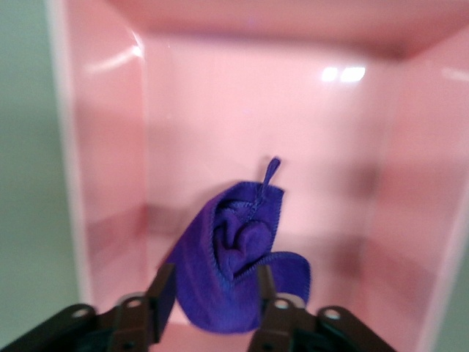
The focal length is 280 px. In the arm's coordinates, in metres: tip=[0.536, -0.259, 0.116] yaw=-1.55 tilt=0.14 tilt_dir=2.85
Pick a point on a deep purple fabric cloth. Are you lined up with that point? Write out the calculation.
Deep purple fabric cloth: pixel (229, 238)
Where the gripper would land: (226, 224)
Error right in the image ≈ 0.002 m
Error up in the image ≈ -0.011 m
Image right, in the arm's axes = (cos(yaw), sin(yaw)) = (cos(-1.55), sin(-1.55)) = (0.021, -1.000)
Image up, in the arm's axes = (-sin(yaw), cos(yaw)) = (1.000, 0.021)
Move = error right · image right + error up · image up = 0.002 · (0.021, -1.000) + (-0.011) · (1.000, 0.021) = (-0.011, -0.002) m
New position = tip + move = (0.536, -0.259) + (-0.011, -0.002) = (0.525, -0.261) m
Length of the move = √((-0.011)² + (-0.002)²) = 0.011 m
Lined up (within 0.02 m)? 0.011 < 0.02, so yes
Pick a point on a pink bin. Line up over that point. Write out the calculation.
Pink bin: pixel (185, 92)
Where the gripper would land: (226, 224)
Error right in the image ≈ -0.037 m
Error up in the image ≈ 0.109 m
Image right, in the arm's axes = (cos(yaw), sin(yaw)) = (cos(-1.55), sin(-1.55)) = (0.021, -1.000)
Image up, in the arm's axes = (-sin(yaw), cos(yaw)) = (1.000, 0.021)
Move = error right · image right + error up · image up = -0.037 · (0.021, -1.000) + 0.109 · (1.000, 0.021) = (0.108, 0.039) m
New position = tip + move = (0.536, -0.259) + (0.108, 0.039) = (0.644, -0.220) m
Length of the move = √(0.108² + 0.039²) = 0.115 m
Lined up before the move (within 0.02 m)? 0.115 ≥ 0.02, so no
